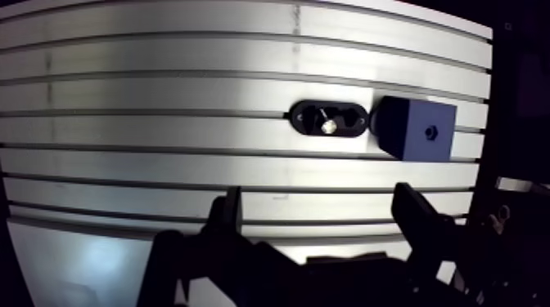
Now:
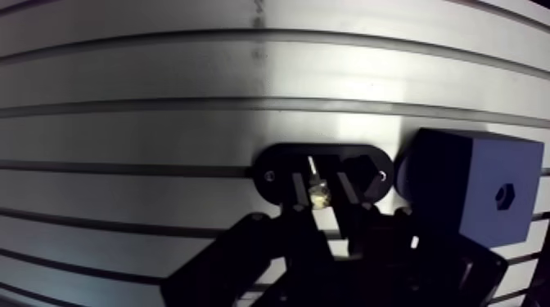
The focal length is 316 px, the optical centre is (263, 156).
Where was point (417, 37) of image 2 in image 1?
[385, 44]
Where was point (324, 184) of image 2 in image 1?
[331, 121]
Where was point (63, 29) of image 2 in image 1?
[166, 21]
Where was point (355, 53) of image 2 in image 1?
[349, 52]
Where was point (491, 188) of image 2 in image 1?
[422, 127]
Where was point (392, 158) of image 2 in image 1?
[368, 112]
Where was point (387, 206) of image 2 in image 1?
[364, 140]
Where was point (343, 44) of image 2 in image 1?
[342, 46]
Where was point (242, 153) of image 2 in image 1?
[283, 104]
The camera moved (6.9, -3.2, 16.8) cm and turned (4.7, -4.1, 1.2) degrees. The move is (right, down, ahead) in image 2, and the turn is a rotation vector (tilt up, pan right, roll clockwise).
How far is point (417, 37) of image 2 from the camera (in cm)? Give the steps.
Match in image 1: (385, 44)
Lens distortion: too large to triangulate
Estimated depth ≈ 20.9 cm
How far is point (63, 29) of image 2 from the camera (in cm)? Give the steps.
Match in image 1: (166, 21)
Lens distortion: too large to triangulate
Estimated depth ≈ 20.7 cm
